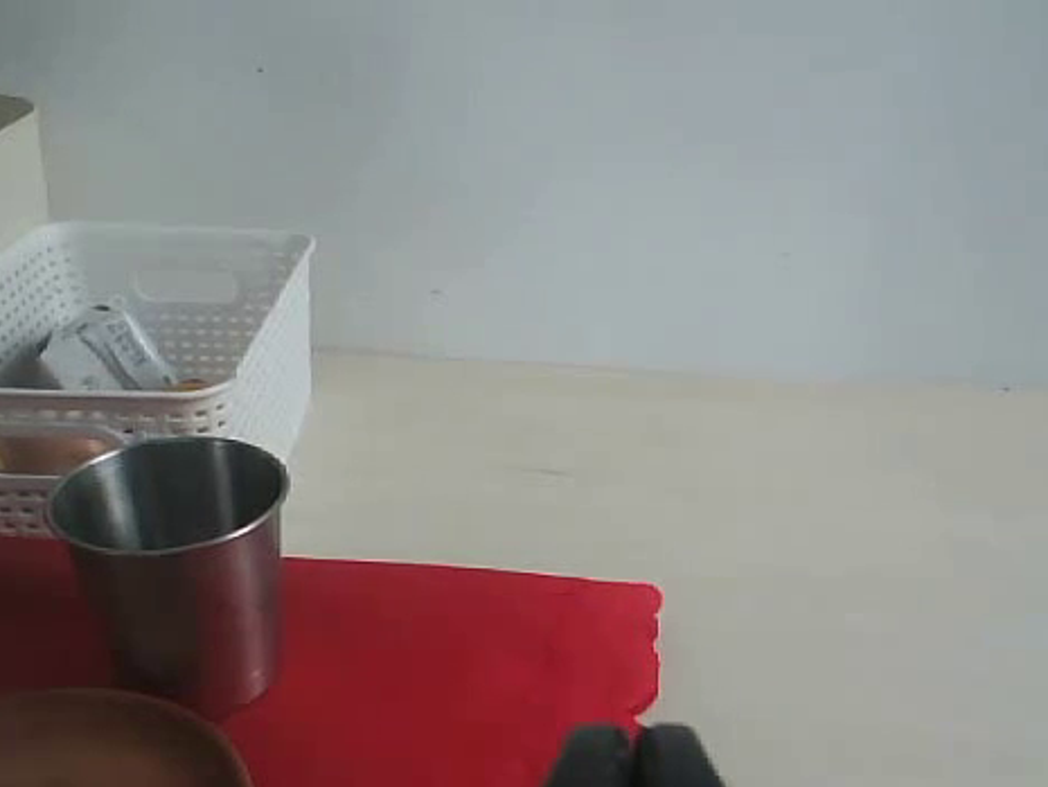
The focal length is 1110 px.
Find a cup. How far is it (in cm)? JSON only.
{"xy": [165, 524], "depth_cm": 41.7}
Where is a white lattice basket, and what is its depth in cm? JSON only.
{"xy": [215, 294], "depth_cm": 62.6}
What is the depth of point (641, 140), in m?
0.626
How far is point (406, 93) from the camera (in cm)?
62.0
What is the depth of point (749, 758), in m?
0.405
